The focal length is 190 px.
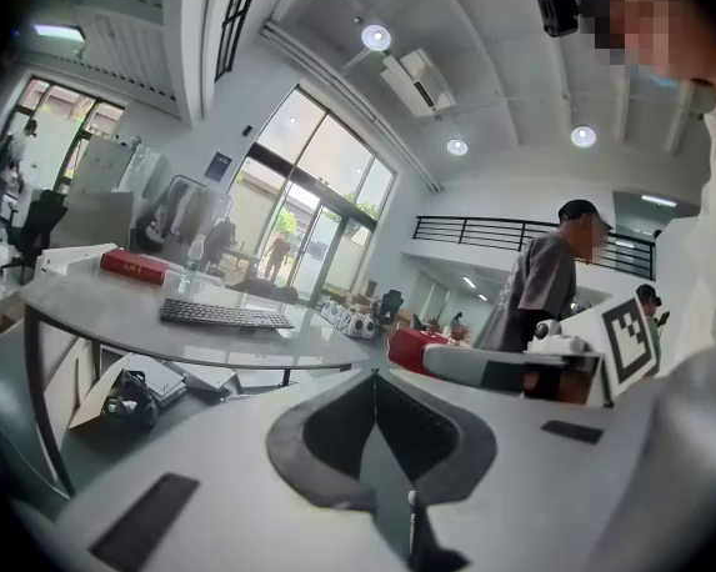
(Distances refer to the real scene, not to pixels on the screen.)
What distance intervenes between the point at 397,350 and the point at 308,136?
451.1 centimetres

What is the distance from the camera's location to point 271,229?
360.6 centimetres

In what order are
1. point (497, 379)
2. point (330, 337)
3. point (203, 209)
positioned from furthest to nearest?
point (203, 209) > point (330, 337) > point (497, 379)

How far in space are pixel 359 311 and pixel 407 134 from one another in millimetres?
4946

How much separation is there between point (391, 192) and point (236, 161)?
389.7 cm

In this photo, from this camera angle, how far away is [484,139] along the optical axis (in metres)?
3.605

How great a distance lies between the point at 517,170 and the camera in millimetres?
3437

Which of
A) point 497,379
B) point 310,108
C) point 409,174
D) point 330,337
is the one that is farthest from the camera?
point 409,174

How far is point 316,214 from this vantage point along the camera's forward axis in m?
4.068

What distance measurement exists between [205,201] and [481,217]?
18.855ft

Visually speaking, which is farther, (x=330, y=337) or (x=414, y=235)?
(x=414, y=235)

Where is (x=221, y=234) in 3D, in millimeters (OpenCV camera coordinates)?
(-2165, -785, 2592)

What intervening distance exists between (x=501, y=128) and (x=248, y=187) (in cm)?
607.3

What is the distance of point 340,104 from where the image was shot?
3.209 metres

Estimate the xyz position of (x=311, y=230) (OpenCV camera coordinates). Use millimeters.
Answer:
(-1052, -1243, 4094)

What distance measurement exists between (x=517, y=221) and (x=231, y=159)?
19.641 ft

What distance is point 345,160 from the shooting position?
409.0cm

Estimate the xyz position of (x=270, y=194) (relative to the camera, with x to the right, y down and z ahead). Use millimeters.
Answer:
(-1796, -1830, 3407)

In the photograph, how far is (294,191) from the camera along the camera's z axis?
3.678 m

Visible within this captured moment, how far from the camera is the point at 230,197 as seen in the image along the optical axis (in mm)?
2562

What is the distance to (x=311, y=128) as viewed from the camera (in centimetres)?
339.3

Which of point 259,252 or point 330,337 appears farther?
point 259,252

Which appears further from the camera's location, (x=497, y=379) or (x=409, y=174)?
(x=409, y=174)
